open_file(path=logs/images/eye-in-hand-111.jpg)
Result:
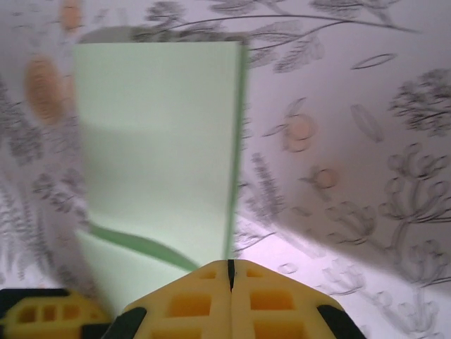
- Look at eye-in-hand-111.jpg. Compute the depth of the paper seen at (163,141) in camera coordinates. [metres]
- 0.131 m
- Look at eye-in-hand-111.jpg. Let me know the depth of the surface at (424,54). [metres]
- 0.077 m
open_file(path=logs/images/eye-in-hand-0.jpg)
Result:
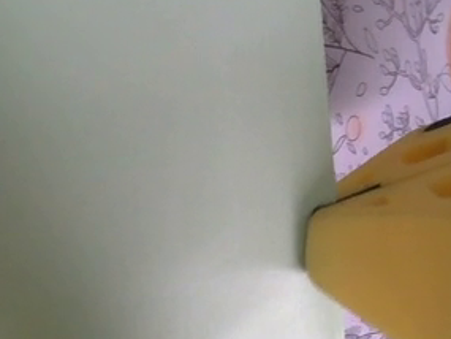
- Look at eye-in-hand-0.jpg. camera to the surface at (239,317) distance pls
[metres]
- 0.118 m
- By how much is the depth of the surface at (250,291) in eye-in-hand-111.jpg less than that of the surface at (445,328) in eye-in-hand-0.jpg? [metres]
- 0.033 m
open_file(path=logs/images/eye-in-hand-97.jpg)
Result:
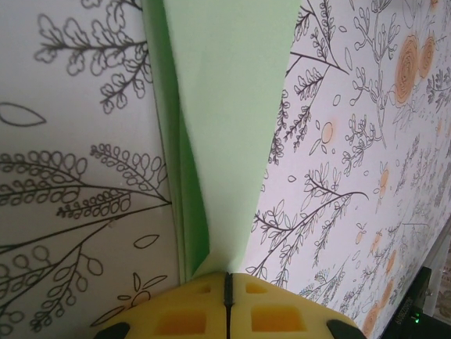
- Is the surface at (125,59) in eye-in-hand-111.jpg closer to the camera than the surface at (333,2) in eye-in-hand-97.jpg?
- no
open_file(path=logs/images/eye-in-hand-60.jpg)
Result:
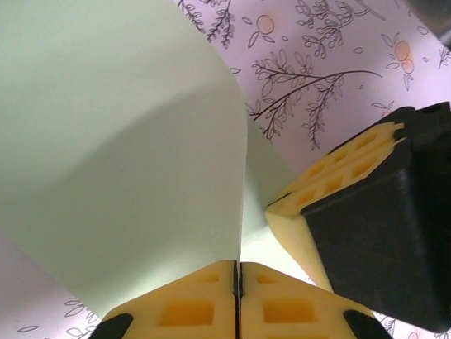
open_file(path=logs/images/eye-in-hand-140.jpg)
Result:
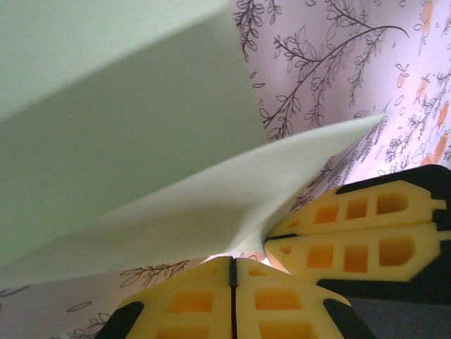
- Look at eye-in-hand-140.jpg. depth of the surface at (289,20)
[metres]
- 0.095 m
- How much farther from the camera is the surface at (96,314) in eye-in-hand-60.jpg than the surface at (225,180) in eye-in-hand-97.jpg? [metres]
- 0.041 m
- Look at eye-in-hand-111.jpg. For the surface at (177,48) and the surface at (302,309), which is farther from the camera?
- the surface at (177,48)
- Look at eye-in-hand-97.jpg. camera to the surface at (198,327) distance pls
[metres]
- 0.070 m
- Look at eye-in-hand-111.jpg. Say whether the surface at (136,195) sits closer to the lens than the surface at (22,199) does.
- yes
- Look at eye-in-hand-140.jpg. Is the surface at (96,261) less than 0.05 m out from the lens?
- no
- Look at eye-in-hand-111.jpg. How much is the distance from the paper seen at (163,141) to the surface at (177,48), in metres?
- 0.042 m
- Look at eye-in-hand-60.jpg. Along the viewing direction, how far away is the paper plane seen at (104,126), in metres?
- 0.120 m
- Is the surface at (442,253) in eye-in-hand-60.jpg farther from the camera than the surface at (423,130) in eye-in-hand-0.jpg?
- no
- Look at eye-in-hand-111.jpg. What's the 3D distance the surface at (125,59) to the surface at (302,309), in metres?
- 0.128 m
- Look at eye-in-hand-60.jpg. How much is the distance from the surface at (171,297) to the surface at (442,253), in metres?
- 0.078 m
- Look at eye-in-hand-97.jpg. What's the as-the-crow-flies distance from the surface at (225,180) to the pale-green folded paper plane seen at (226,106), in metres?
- 0.019 m
